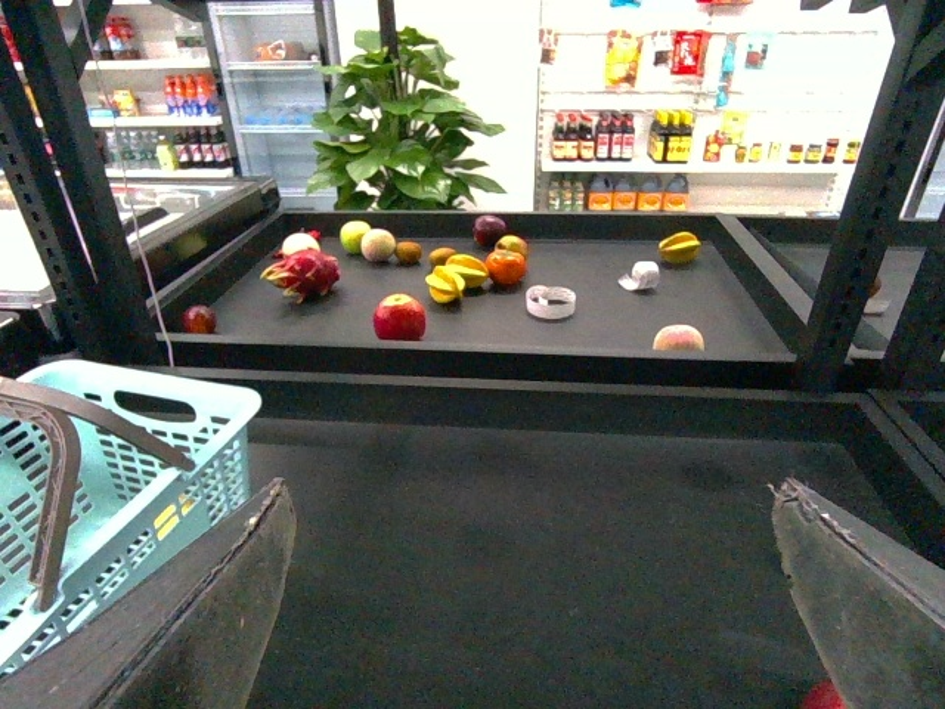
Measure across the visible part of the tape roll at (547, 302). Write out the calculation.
True span: about 9.5 cm
Opposite edges: (526, 302), (575, 302)
Span in the image = 575 - 526 = 49 px
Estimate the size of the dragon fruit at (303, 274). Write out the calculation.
True span: about 13.4 cm
Opposite edges: (275, 284), (337, 264)
Span in the image = sqrt((337 - 275)^2 + (284 - 264)^2) = 65 px
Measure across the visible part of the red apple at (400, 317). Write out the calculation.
True span: about 9.1 cm
Opposite edges: (374, 317), (425, 317)
Span in the image = 425 - 374 = 51 px
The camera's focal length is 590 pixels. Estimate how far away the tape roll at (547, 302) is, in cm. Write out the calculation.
Distance from the camera = focal length * true span / span in the image = 590 * 9.5 / 49 = 114.4 cm
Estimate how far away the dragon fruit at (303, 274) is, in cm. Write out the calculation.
Distance from the camera = focal length * true span / span in the image = 590 * 13.4 / 65 = 121.6 cm
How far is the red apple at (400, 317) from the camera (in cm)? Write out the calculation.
Distance from the camera = focal length * true span / span in the image = 590 * 9.1 / 51 = 105.3 cm
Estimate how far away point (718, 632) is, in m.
0.560
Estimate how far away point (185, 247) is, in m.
1.239
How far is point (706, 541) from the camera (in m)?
0.652
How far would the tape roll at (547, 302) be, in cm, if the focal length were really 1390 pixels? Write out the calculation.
Distance from the camera = focal length * true span / span in the image = 1390 * 9.5 / 49 = 269.5 cm
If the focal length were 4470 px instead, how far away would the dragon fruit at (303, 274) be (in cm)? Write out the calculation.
Distance from the camera = focal length * true span / span in the image = 4470 * 13.4 / 65 = 921.5 cm
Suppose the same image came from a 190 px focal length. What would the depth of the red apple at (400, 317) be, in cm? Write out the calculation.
Distance from the camera = focal length * true span / span in the image = 190 * 9.1 / 51 = 33.9 cm
